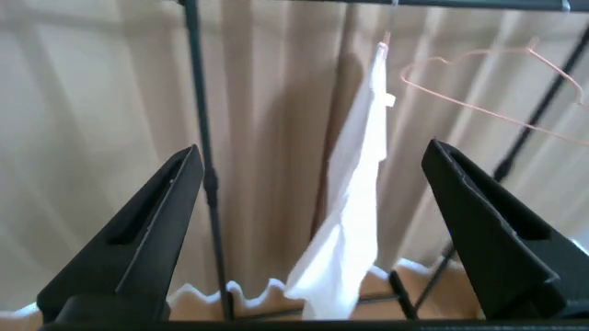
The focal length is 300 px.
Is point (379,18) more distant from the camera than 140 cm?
no
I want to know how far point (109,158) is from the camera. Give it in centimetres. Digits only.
77.0
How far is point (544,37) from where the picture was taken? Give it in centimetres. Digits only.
76.5
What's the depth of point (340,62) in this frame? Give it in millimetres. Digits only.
706
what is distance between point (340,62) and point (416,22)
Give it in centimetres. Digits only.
18.4
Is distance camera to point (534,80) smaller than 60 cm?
no
